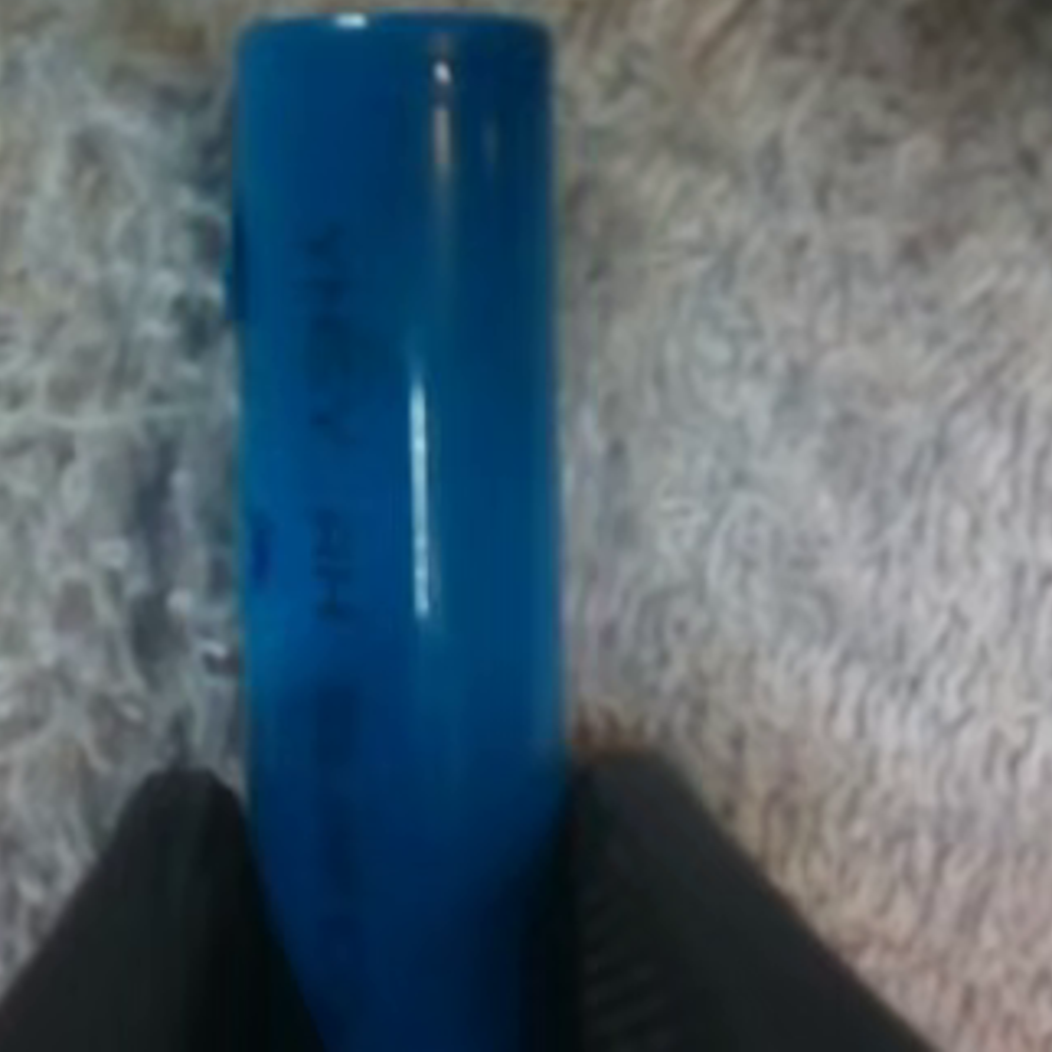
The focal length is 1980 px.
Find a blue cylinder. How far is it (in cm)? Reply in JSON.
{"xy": [400, 534], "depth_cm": 9.0}
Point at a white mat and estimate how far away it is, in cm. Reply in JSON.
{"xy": [939, 462], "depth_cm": 12.1}
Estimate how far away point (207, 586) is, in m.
0.121
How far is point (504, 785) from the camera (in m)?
0.092
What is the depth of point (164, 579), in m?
0.120
